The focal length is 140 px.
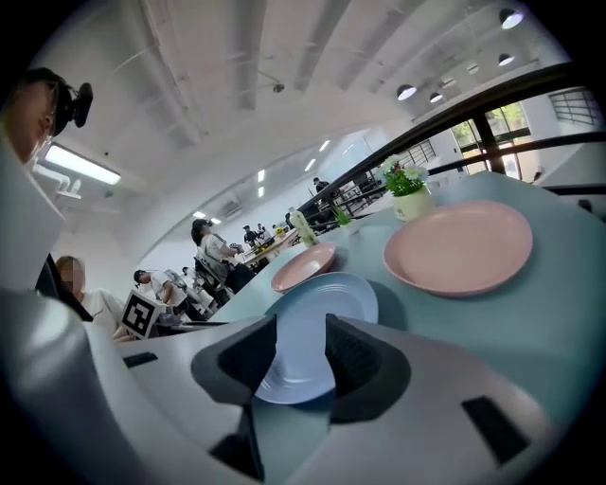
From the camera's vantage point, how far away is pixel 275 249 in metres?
1.899

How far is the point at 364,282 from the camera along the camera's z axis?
22.3cm

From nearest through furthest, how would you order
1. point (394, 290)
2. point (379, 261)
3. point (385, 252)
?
point (394, 290), point (385, 252), point (379, 261)

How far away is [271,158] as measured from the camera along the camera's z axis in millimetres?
2700

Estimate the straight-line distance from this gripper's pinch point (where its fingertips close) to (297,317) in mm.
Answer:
192

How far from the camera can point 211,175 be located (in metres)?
2.369

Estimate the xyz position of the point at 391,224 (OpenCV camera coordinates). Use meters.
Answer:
(0.281, -0.069, 0.406)

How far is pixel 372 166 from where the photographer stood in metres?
0.814

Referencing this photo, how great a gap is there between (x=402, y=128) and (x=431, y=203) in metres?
5.854

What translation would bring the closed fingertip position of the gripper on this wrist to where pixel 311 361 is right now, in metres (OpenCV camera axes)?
(0.019, 0.109, 0.062)

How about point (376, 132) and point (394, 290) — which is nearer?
point (394, 290)

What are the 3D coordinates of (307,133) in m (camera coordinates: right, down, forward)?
(0.117, -2.655, 2.855)

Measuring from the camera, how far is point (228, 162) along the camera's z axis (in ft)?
7.998

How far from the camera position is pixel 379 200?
357.6cm

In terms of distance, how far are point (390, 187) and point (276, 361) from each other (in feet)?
1.569

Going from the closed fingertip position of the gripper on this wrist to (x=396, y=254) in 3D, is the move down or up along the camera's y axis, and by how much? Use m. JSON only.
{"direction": "up", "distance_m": 0.037}

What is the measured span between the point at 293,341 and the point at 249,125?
145.72 inches

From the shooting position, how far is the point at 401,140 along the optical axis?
545 millimetres

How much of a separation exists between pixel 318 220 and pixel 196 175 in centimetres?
282.3

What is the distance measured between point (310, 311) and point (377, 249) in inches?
8.70

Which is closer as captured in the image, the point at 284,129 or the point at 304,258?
the point at 304,258

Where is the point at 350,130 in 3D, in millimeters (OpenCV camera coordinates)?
(1343, -3204, 3216)

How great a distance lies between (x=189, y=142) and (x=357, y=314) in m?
3.749

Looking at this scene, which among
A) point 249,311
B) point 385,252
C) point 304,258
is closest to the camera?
point 385,252

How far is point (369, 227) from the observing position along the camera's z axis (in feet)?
1.597

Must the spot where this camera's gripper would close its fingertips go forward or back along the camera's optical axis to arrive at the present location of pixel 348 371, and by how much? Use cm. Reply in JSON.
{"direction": "back", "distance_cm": 4.6}

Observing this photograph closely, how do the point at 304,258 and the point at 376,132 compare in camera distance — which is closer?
the point at 304,258
